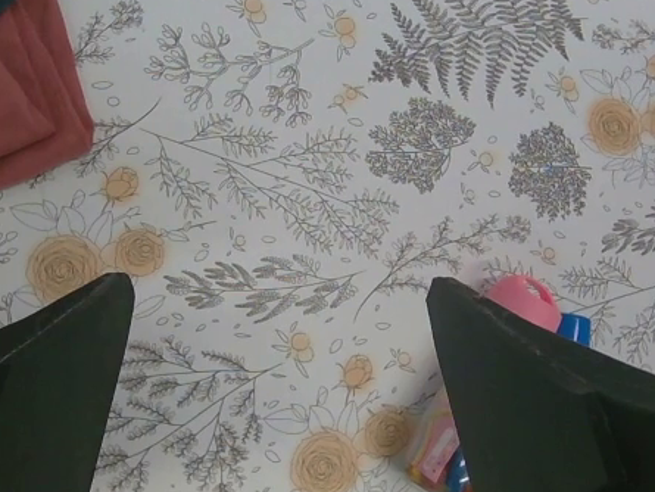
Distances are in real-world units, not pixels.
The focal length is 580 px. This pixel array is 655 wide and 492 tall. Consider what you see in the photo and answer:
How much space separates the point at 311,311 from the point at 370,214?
0.07 m

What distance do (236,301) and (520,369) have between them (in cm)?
24.5

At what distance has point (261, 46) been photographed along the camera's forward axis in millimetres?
340

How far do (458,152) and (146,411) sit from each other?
24.1cm

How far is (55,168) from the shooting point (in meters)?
0.31

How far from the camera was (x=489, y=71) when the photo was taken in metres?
0.38

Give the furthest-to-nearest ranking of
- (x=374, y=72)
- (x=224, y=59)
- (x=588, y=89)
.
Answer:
(x=588, y=89)
(x=374, y=72)
(x=224, y=59)

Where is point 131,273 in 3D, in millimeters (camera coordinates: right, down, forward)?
(-109, 15, 314)

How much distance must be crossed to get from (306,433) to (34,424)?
25.5cm

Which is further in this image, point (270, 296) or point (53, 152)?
point (270, 296)

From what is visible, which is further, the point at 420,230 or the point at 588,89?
the point at 588,89

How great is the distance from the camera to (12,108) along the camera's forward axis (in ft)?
0.91

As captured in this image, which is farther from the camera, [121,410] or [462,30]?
[462,30]

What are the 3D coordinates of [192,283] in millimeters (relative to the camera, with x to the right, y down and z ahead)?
(-76, 21, 322)

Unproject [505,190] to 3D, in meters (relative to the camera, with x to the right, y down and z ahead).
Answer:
(0.112, -0.035, 0.373)

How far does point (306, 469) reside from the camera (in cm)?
33.2

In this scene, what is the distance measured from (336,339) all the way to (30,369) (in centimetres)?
25.8

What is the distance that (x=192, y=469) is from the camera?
1.037 feet

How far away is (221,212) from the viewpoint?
1.077 ft

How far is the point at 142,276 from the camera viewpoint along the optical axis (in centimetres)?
31.5

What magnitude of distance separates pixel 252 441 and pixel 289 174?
153 millimetres

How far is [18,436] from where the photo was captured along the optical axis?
0.09 metres

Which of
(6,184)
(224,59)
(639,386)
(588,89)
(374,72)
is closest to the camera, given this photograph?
(639,386)
